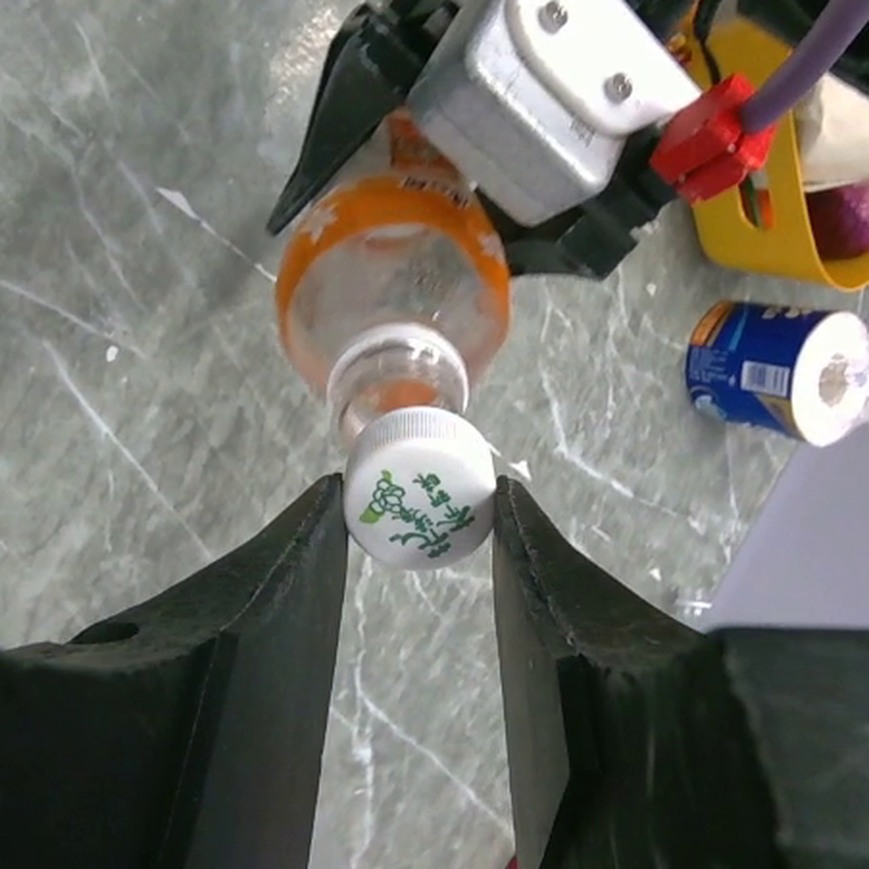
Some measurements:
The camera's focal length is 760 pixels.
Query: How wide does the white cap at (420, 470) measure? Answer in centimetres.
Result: 2.7 centimetres, roughly.
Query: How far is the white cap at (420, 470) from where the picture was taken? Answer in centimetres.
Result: Roughly 13.7 centimetres.
